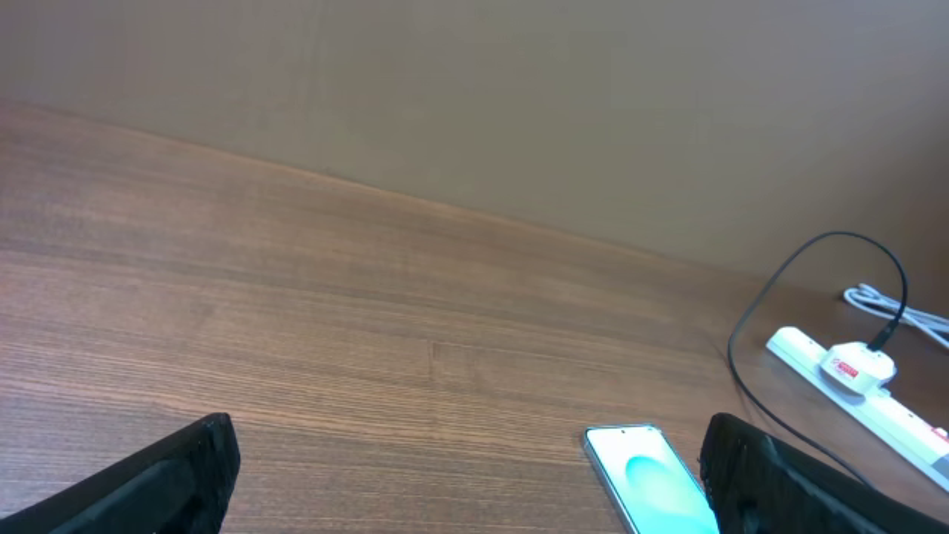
The gap from the gripper tips to the phone is around 27 cm.
